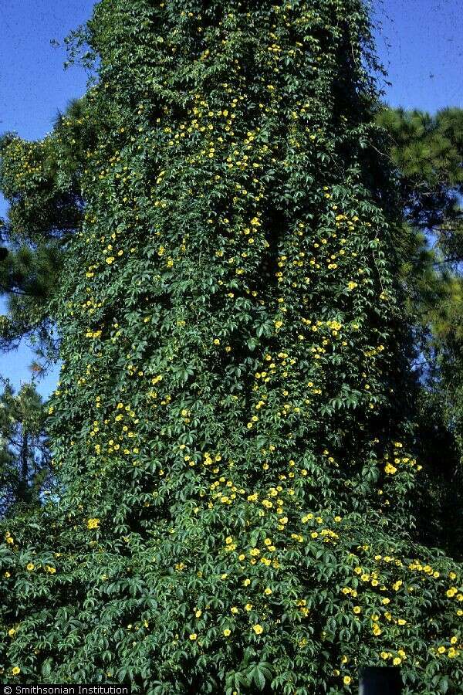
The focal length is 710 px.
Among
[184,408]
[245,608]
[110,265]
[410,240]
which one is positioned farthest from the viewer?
[410,240]

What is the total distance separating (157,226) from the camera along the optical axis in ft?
20.9

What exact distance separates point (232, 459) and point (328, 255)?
2239 millimetres

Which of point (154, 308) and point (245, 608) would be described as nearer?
point (245, 608)

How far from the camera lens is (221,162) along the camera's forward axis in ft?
21.1

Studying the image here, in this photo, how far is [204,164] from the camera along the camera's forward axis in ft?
20.9

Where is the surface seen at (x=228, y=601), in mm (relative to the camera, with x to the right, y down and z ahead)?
(-15, 1450, 4082)

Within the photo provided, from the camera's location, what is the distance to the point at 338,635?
165 inches

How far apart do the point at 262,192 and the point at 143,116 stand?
62.0 inches

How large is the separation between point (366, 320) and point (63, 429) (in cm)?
291

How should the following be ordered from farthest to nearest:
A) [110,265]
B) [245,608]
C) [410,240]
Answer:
[410,240] > [110,265] > [245,608]

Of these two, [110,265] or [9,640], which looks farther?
[110,265]

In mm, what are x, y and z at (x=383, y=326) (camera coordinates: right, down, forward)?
(1389, -193, 6504)

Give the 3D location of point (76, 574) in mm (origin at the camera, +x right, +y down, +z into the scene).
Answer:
(-1001, 1463, 4594)

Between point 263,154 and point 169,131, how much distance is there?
98 cm

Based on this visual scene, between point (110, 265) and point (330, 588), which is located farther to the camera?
point (110, 265)

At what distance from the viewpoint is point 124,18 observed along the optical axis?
295 inches

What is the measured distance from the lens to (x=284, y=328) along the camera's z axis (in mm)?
6020

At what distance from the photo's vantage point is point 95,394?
6.16 meters

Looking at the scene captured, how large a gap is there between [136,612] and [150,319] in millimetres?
2561

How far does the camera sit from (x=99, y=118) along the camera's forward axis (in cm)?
879

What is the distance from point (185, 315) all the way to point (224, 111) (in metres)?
2.11

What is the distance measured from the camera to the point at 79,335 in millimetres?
6559
